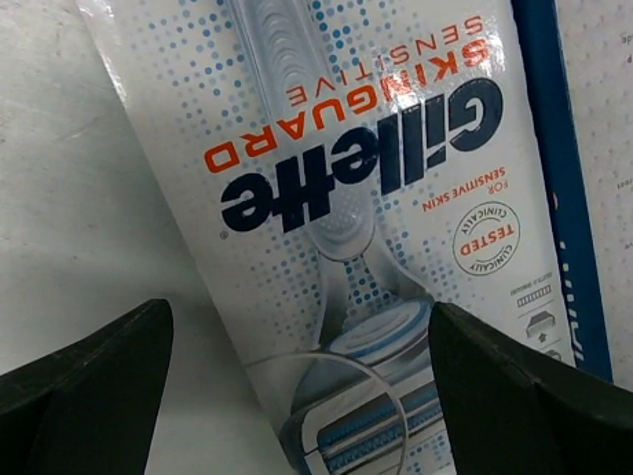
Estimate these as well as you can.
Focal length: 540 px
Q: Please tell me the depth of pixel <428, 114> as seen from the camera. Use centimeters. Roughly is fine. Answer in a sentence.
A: Its depth is about 14 cm.
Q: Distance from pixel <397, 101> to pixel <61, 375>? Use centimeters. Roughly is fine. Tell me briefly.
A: 10 cm
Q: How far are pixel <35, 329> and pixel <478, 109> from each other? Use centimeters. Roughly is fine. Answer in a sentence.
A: I'd say 14 cm.
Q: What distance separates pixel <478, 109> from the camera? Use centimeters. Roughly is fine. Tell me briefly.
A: Roughly 14 cm.
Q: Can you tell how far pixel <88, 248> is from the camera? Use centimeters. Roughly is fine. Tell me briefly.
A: Maybe 15 cm.
